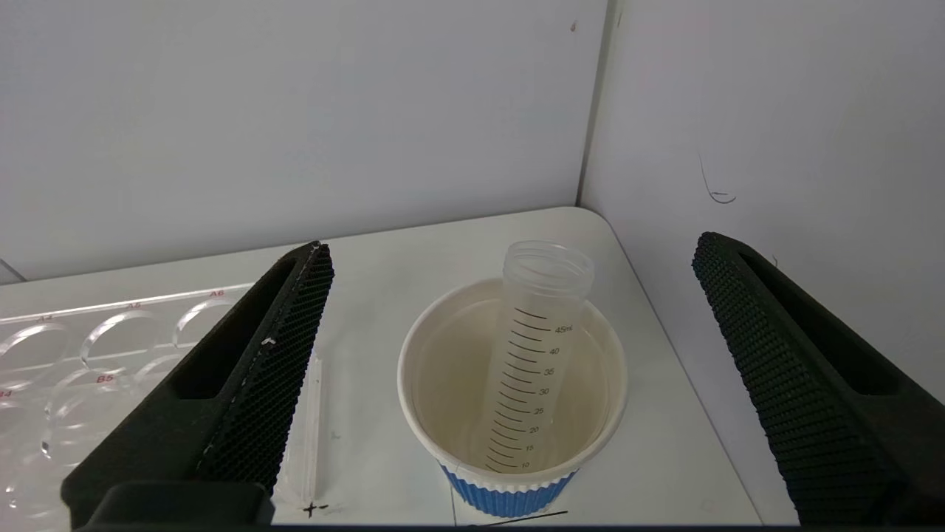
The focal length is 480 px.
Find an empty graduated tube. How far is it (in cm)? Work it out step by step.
Position in the image: (535, 355)
Opposite edges: (492, 351), (568, 364)
Span in the image = sqrt((568 - 492)^2 + (364 - 351)^2) = 77 px
Real span: about 2.8 cm
Distance = focal length * real span / span in the image = 480 * 2.8 / 77 = 17.5 cm
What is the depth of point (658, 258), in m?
0.27
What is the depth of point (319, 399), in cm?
25.3
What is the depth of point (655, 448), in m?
0.23
